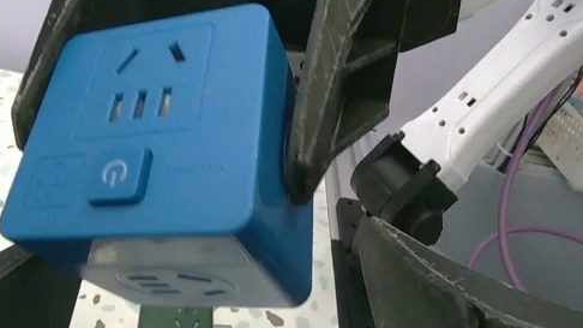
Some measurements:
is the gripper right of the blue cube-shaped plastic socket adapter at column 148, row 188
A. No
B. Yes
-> B
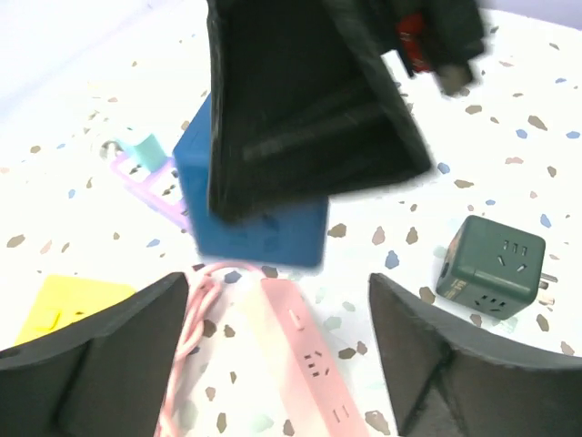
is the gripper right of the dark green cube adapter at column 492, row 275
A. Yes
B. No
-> B
